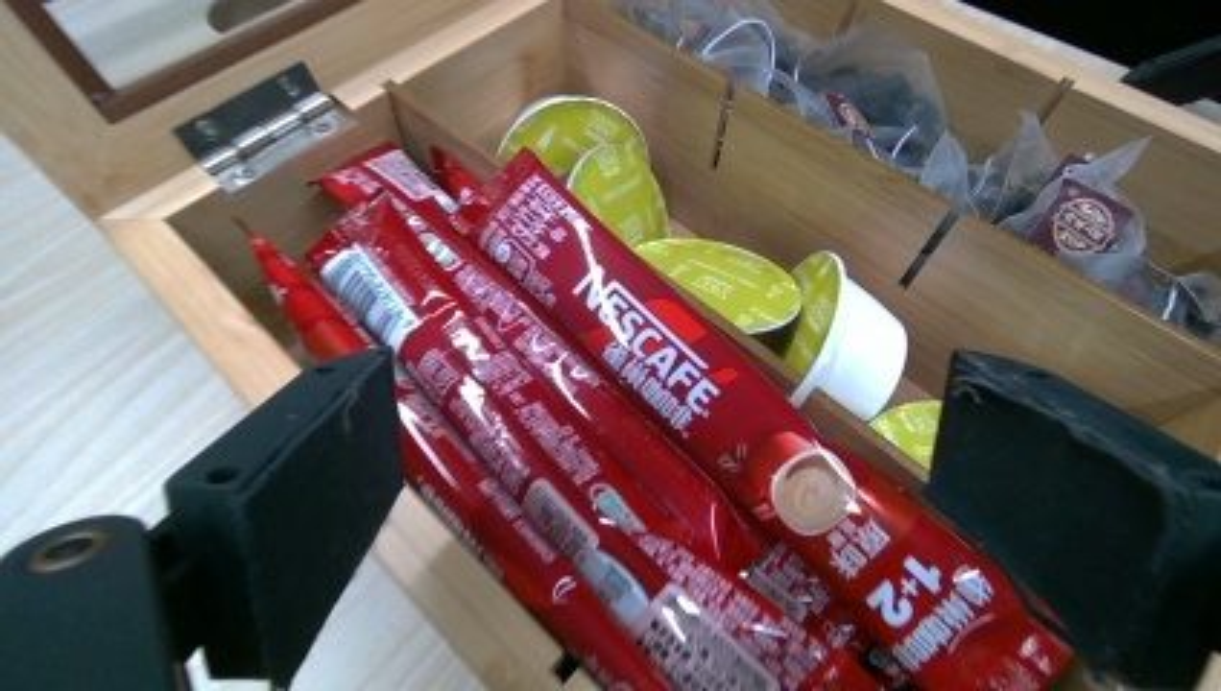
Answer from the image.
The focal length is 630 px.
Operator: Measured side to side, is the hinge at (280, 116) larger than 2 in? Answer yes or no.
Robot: no
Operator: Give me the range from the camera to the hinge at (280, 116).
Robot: 7 in
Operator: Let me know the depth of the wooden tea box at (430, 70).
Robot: 7 in
